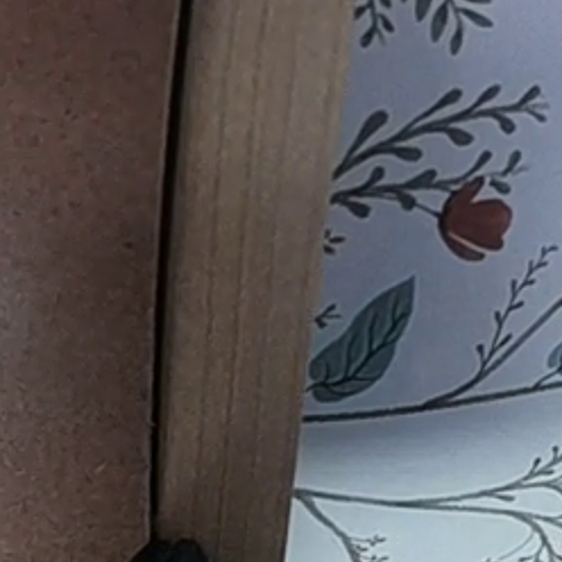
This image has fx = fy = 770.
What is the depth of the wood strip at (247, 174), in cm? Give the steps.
Physical size ≈ 1.7 cm
Endpoints: (176, 165), (326, 184)
Apparent size = √((326 - 176)² + (184 - 165)²) = 151 px
Distance from the camera = focal length · physical size / apparent size = 770 · 1.7 / 151 = 8.7 cm
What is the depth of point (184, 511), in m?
0.091
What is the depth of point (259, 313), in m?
0.087
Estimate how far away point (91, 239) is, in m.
0.084
